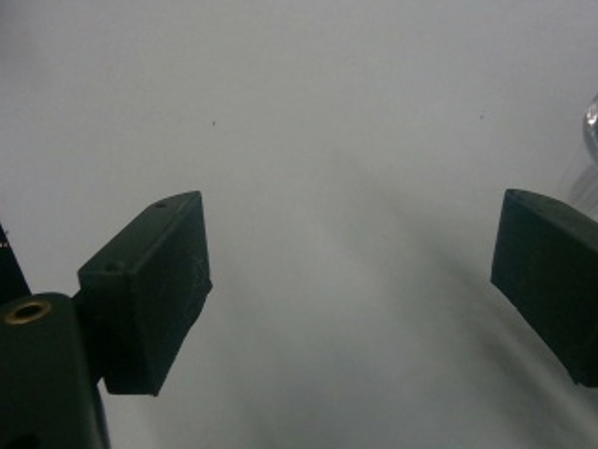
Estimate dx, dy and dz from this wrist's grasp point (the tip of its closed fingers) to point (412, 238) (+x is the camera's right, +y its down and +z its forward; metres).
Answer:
(0.024, -0.002, 0.027)

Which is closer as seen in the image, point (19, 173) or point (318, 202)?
point (318, 202)

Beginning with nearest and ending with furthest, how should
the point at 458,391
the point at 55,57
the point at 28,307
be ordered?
the point at 28,307 → the point at 458,391 → the point at 55,57

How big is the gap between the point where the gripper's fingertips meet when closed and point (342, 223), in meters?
0.038

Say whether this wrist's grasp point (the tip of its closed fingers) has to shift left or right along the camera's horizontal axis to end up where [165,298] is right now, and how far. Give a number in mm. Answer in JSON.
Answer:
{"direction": "left", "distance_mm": 42}

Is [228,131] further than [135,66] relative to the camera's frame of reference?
No

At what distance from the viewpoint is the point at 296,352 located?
0.460 feet

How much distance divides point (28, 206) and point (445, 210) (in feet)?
0.650

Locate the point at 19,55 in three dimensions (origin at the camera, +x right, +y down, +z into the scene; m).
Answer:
(-0.167, -0.102, 0.253)

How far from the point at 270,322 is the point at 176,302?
0.064 metres

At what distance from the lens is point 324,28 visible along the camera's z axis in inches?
7.09

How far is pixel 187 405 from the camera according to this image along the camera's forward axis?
148mm

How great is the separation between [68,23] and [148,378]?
25.1cm

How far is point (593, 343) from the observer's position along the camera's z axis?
0.231ft

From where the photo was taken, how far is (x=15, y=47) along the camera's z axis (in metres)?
0.257

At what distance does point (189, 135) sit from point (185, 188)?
0.085 feet

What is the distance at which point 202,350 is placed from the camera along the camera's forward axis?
15.2cm

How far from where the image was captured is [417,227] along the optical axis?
0.455ft

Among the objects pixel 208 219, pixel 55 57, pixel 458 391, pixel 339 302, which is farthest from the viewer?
pixel 55 57

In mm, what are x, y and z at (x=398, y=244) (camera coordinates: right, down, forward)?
(35, 7, 139)

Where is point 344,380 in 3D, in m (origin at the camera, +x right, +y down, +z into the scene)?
(0.015, 0.051, 0.132)

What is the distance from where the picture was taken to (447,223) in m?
0.136

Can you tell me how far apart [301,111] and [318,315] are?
0.084 metres

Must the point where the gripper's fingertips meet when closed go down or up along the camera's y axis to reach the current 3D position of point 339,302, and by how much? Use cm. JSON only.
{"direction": "down", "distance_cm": 2.0}

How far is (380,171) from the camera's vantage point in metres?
0.150

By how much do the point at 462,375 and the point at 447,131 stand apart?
84 mm

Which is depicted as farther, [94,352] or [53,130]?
[53,130]
